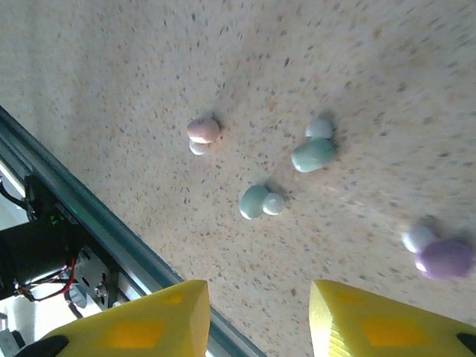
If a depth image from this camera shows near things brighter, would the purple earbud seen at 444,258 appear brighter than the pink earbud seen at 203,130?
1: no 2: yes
2
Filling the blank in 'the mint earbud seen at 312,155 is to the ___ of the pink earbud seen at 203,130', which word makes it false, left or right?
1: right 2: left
2
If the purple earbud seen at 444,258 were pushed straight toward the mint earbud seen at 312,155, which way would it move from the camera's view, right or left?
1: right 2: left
2
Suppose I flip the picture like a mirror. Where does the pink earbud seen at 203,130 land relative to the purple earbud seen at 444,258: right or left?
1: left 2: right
2
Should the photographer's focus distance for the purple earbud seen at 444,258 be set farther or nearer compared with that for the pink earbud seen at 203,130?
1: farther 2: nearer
2
